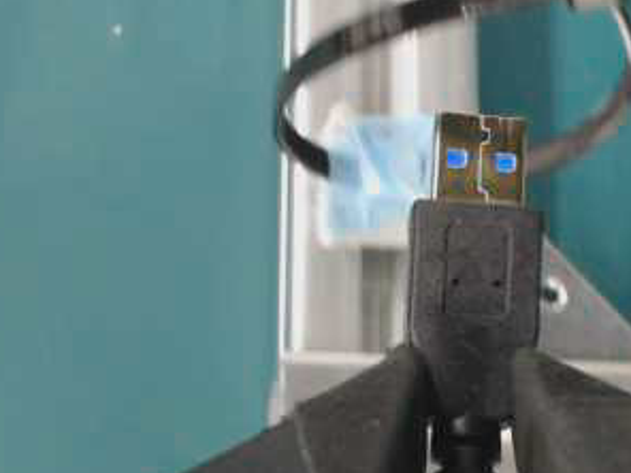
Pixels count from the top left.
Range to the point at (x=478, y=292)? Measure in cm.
14.0 cm
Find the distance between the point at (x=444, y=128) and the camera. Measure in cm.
15.0 cm
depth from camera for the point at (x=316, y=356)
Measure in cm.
20.8 cm
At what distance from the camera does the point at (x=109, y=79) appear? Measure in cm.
25.4 cm
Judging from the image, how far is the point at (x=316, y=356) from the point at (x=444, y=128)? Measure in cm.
6.7 cm
